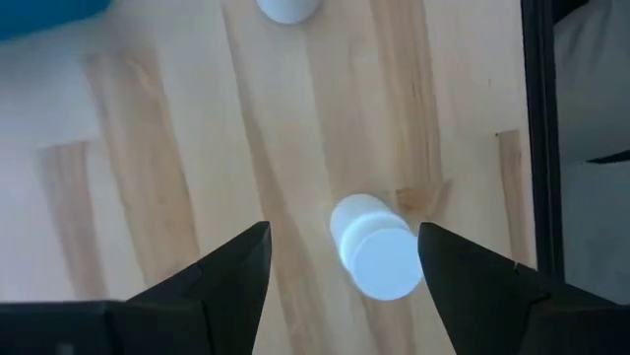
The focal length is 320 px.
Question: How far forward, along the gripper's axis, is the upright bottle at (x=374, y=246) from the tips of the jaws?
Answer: about 47 mm

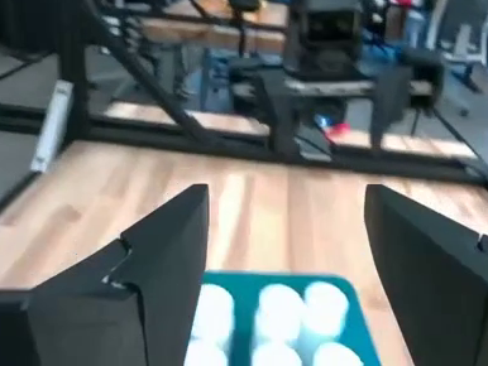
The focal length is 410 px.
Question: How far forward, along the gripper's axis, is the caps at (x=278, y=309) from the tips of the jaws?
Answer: about 175 mm

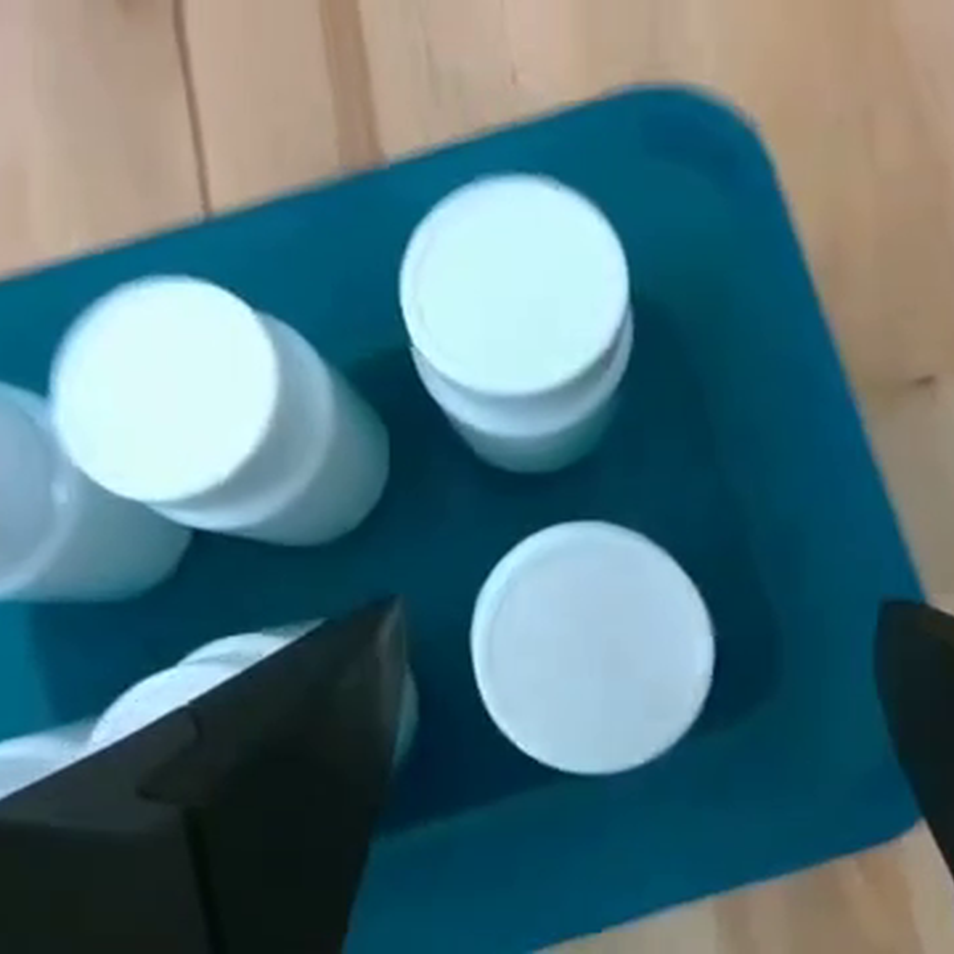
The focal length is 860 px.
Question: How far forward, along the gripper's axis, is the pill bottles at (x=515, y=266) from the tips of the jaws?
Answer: about 41 mm

